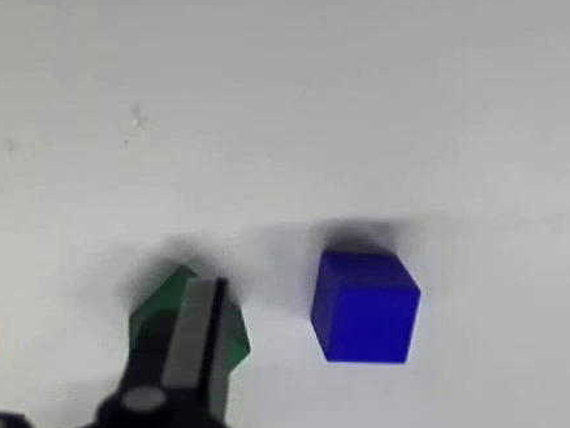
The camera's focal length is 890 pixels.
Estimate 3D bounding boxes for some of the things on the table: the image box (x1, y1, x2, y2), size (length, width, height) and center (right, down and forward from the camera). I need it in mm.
1. blue cube: [311, 251, 420, 364], [53, 52, 51], [44, 53, 533] mm

